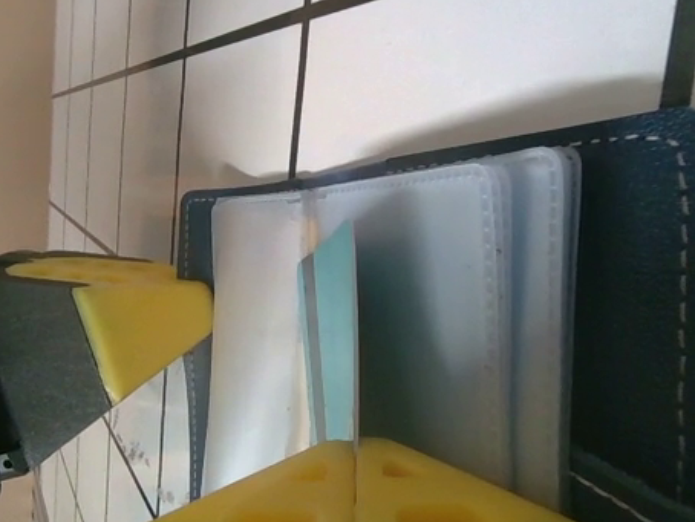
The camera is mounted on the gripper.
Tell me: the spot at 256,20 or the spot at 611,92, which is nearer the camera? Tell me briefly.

The spot at 611,92, by the look of it.

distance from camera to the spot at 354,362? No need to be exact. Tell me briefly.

10 cm from the camera.

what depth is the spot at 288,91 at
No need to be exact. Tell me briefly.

About 16 cm.

